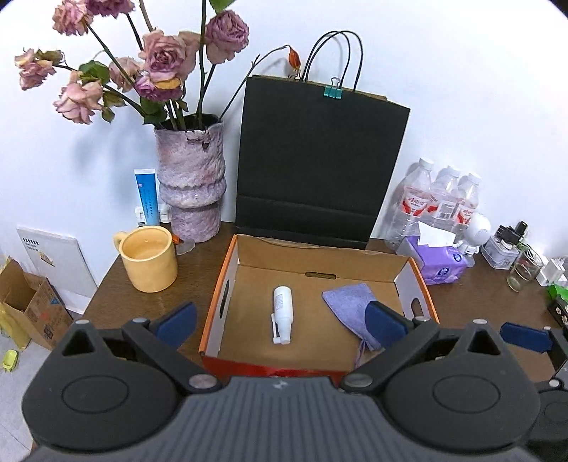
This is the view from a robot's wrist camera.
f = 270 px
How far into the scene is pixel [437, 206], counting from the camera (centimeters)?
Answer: 51.9 centimeters
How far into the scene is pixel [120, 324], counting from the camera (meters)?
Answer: 0.356 meters
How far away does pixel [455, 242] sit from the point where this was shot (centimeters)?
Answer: 57.0 centimeters
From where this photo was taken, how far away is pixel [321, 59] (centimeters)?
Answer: 40.5 centimeters
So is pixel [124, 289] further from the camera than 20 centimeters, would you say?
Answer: Yes
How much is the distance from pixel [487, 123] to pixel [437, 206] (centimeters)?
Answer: 24.8 centimeters
